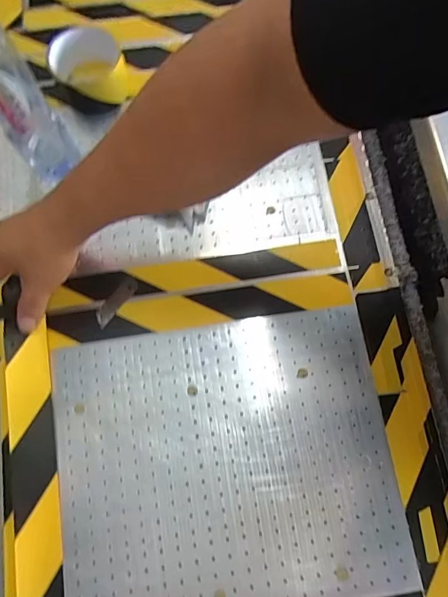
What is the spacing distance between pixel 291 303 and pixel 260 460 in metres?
0.171

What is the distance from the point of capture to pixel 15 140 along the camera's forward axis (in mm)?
470

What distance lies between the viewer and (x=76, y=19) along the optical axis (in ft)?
2.020

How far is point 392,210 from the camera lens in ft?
1.644

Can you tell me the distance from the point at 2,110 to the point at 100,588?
0.450 meters

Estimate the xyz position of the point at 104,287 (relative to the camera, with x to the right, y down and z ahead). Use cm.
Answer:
(-13.0, -0.8, 46.5)

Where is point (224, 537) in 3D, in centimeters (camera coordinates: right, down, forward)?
(0.0, 23.0, 35.1)

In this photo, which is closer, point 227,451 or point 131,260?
point 227,451

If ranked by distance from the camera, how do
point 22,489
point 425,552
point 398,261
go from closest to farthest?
point 425,552
point 22,489
point 398,261

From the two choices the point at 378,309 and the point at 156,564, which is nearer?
the point at 156,564

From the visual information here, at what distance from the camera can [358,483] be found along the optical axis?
0.362 m

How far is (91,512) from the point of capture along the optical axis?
36.8cm

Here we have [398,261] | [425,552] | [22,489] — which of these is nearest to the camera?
[425,552]

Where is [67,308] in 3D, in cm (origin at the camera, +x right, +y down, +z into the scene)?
(-16.9, 1.6, 45.6)

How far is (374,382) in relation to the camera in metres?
0.401

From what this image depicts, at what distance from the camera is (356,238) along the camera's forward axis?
46.8 centimetres

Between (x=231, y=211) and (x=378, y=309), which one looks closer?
(x=378, y=309)

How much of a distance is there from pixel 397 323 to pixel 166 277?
259mm

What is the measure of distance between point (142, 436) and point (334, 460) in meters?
0.196

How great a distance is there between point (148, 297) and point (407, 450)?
1.037ft

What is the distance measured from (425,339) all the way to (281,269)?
181 millimetres

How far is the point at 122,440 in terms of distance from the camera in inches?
15.57

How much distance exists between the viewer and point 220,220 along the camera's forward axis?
48.6cm
